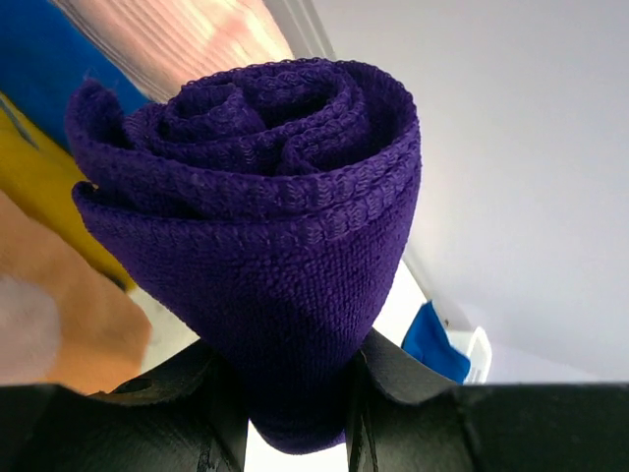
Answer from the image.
range to the rolled purple towel @ (x=265, y=227): 57 millimetres
range to the point at (x=241, y=428): 96 millimetres
range to the point at (x=317, y=427): 104 millimetres
